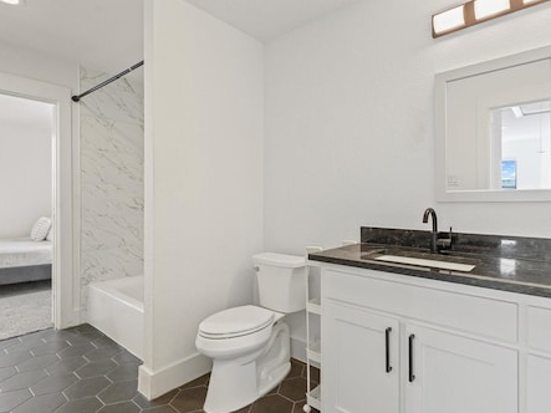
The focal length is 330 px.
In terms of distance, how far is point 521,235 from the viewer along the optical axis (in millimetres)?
1526

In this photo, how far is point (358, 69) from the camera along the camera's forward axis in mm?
2112

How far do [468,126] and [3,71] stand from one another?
3.55m

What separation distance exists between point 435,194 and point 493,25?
903mm

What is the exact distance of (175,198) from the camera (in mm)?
2169

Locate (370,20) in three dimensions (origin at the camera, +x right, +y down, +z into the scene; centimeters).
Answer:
(61, -119, 205)

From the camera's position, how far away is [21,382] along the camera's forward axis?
2.23 meters

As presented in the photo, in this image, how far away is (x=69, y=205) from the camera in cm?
317

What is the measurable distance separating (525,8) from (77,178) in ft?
11.8

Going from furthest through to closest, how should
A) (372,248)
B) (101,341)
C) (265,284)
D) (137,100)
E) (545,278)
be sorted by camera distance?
1. (137,100)
2. (101,341)
3. (265,284)
4. (372,248)
5. (545,278)

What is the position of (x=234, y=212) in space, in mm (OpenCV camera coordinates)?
(-304, 43, 2544)

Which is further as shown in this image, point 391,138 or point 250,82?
point 250,82

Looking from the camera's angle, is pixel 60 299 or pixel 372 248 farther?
pixel 60 299

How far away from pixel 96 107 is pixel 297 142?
2.18 metres

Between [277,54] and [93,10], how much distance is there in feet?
4.33

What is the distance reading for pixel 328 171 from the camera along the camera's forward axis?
7.49ft

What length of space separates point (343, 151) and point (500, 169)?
0.93 meters

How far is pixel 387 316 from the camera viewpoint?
1.41 metres

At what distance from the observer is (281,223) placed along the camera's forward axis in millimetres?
2604

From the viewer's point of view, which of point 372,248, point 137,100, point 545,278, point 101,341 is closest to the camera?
point 545,278

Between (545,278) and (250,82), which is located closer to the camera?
(545,278)

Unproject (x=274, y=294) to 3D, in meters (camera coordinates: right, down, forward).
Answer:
(0.00, 0.60, 2.25)

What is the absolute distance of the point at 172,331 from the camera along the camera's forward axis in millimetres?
2162
